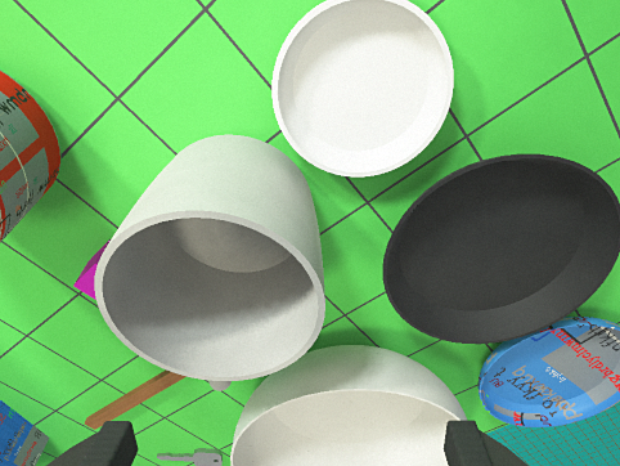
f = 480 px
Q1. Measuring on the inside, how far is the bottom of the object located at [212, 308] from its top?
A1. 65 mm

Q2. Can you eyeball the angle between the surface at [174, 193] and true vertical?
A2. 2 deg

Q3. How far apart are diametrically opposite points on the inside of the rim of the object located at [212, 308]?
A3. 77 mm

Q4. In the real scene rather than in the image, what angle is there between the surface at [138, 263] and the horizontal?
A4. 86 deg

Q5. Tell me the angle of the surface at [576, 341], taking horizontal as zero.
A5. 0 deg

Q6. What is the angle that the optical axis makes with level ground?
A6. 56 deg

